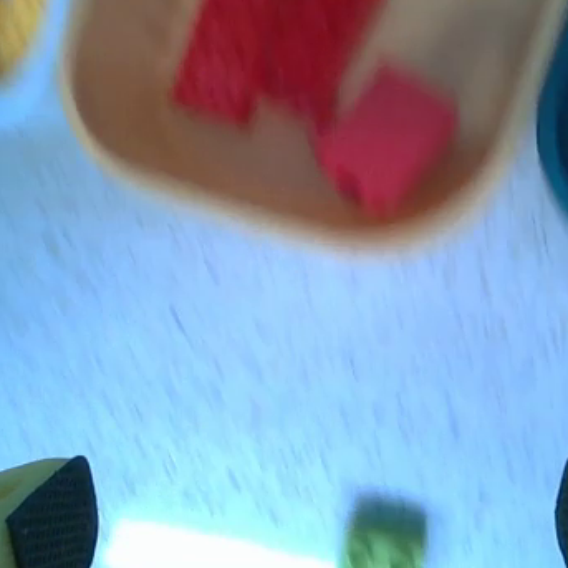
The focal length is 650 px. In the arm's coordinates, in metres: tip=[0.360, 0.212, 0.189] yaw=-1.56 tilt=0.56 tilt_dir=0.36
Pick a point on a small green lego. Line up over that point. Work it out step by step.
Small green lego: pixel (383, 562)
Spot straight below the gripper: (416, 359)
Gap right in the image ≈ -0.013 m
Gap up in the image ≈ -0.076 m
Image right, in the arm's axes = (cos(yaw), sin(yaw)) = (cos(-1.56), sin(-1.56)) = (0.011, -1.000)
Image up, in the arm's axes = (-sin(yaw), cos(yaw)) = (1.000, 0.011)
Move = gap right × image right + gap up × image up = -0.013 × (0.011, -1.000) + (-0.076) × (1.000, 0.011) = (-0.076, 0.012) m
Target = tip + move = (0.360, 0.212) + (-0.076, 0.012) = (0.284, 0.224) m
Distance to move = √((-0.076)² + 0.012²) = 0.077 m
Lined up to begin with (within 0.02 m)? 0.077 ≥ 0.02, so no
